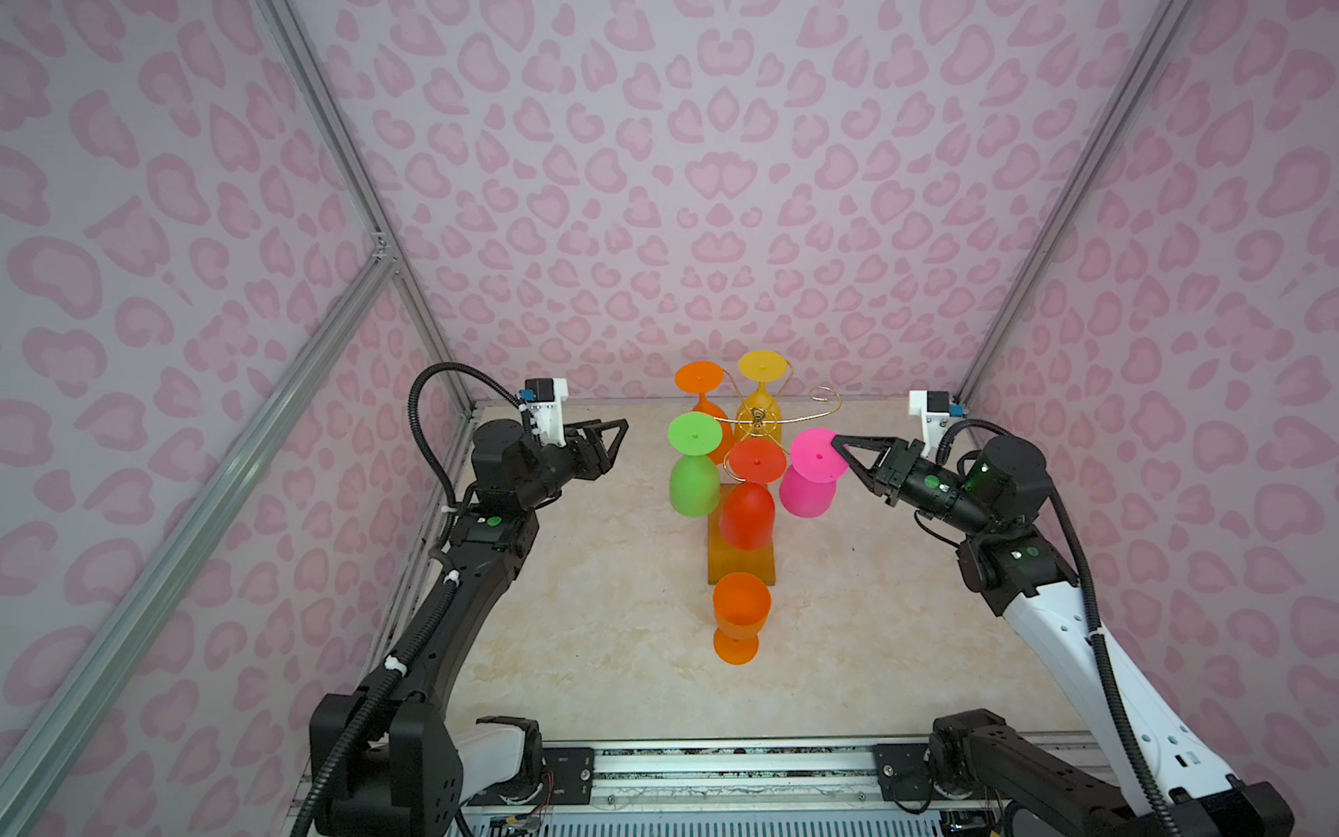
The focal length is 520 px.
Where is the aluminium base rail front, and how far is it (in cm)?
(839, 776), 76.4 cm
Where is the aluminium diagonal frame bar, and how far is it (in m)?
(137, 607), 0.506 m
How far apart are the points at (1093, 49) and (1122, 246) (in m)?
0.284
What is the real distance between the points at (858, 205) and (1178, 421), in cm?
58.7
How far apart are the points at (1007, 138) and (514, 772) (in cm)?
116.6
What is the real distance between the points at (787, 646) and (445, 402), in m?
0.902
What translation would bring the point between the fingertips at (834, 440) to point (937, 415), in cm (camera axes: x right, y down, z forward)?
11.4, -3.0, -3.9
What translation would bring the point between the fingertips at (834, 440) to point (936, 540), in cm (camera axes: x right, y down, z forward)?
10.1, 11.8, -6.4
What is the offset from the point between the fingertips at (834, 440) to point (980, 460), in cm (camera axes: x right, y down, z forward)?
11.3, 2.2, -13.6
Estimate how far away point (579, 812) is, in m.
0.729
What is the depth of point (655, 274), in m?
1.021
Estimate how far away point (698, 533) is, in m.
1.001
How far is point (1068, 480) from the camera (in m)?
0.947
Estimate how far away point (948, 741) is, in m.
0.665
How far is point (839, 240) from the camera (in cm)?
97.5
